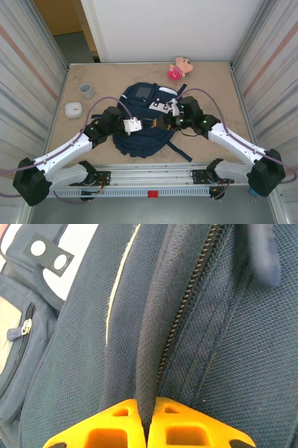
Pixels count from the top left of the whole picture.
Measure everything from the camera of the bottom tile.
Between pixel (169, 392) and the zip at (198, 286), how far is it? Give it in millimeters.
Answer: roughly 39 millimeters
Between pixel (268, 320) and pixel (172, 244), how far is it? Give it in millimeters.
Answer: roughly 42 millimeters
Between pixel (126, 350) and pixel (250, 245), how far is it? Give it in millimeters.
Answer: roughly 59 millimeters
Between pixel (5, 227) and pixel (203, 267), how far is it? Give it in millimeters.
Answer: roughly 440 millimeters
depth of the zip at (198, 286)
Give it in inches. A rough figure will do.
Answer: It's roughly 4 inches from the lens.
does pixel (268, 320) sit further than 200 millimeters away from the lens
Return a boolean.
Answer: false
